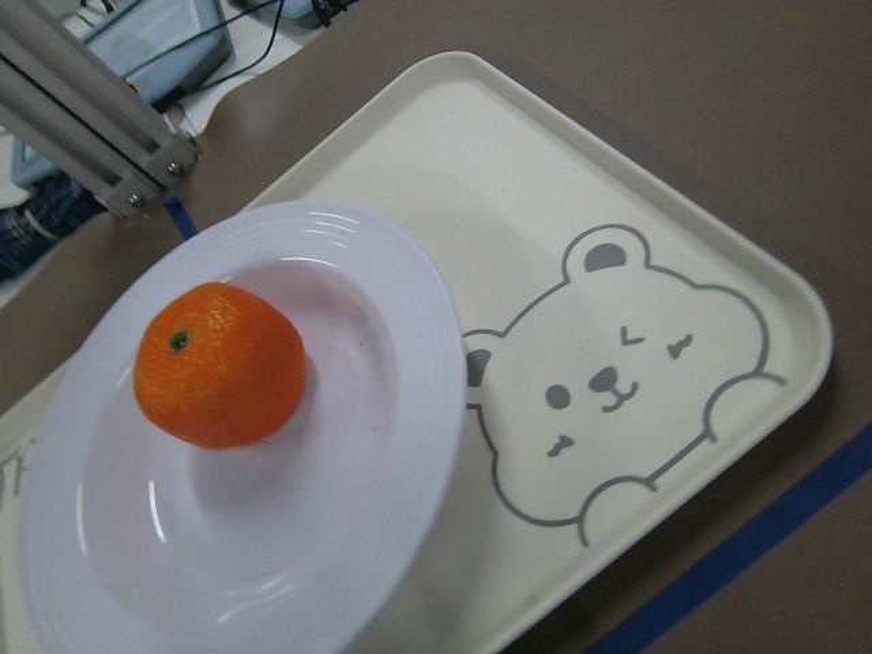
[INFO] sensor-to-tray located at x=643, y=344 distance (cm): 23.8
[INFO] object width the orange (cm): 6.8
[INFO] camera-to-orange distance (cm): 24.7
